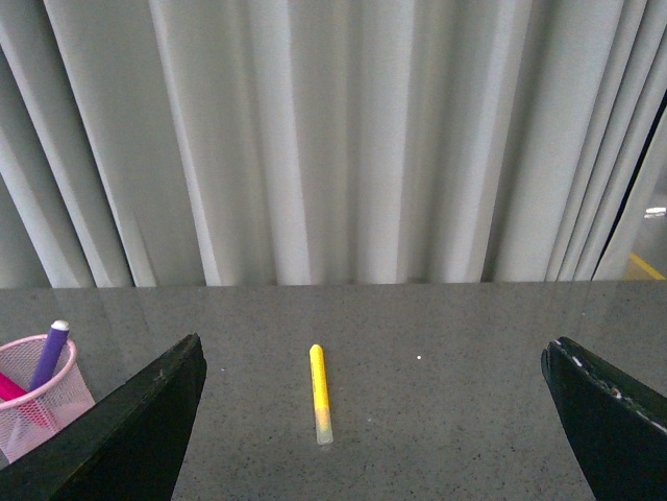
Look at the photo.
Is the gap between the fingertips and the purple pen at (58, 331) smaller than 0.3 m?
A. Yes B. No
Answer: B. No
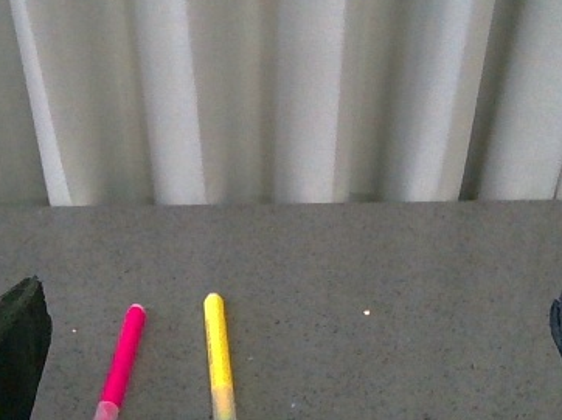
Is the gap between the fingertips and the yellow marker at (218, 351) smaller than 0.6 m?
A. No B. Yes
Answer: B. Yes
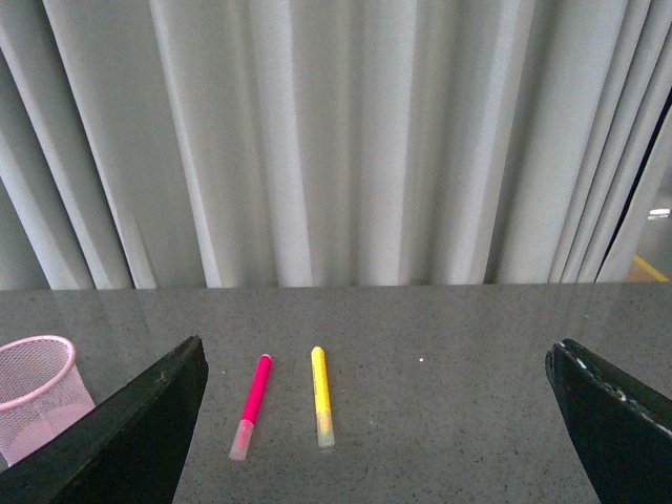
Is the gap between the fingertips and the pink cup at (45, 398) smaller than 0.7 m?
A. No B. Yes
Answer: B. Yes
